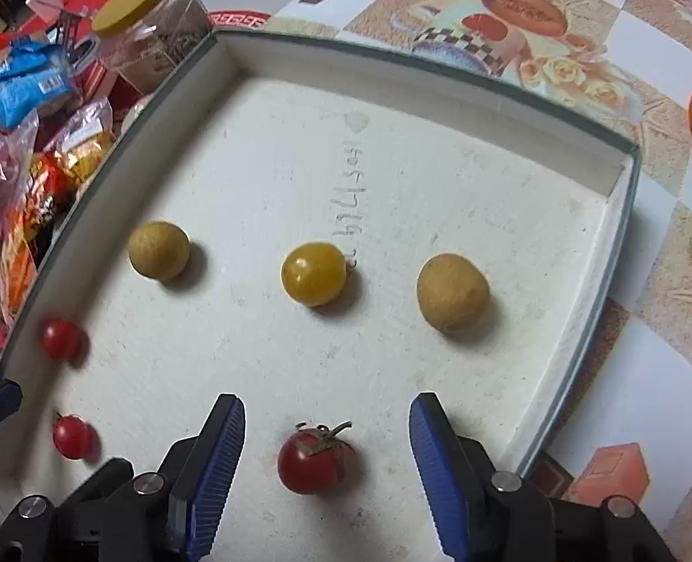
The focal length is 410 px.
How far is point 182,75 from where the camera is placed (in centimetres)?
18.1

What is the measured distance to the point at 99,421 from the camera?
16.0 cm

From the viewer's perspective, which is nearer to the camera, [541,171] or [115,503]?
[115,503]

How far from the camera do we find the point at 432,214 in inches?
6.13

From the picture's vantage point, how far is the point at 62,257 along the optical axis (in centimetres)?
16.3

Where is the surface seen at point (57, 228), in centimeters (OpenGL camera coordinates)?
(-32.1, 6.4, -37.5)

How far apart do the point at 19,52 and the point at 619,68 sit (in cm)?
70.0

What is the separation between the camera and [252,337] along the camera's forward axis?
155mm

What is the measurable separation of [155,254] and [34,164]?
0.410 meters

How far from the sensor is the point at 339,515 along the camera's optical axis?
127 mm

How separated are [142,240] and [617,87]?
0.781 feet

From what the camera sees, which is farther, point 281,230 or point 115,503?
point 281,230

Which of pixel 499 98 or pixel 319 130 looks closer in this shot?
pixel 499 98

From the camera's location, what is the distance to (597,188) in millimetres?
143

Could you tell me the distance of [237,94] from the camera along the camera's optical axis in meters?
0.205

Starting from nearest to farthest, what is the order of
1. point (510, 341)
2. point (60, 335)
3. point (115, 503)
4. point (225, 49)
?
point (115, 503) → point (510, 341) → point (60, 335) → point (225, 49)

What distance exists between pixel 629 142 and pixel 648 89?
3.48 inches

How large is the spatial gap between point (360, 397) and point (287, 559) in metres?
0.068

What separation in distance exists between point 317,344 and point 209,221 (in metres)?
0.078

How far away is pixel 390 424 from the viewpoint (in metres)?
0.134

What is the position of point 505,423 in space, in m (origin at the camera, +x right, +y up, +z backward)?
(0.055, -0.048, -0.126)

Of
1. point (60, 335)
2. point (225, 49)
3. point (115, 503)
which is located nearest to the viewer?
point (115, 503)

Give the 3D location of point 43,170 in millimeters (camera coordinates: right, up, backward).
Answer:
(-359, 138, -381)
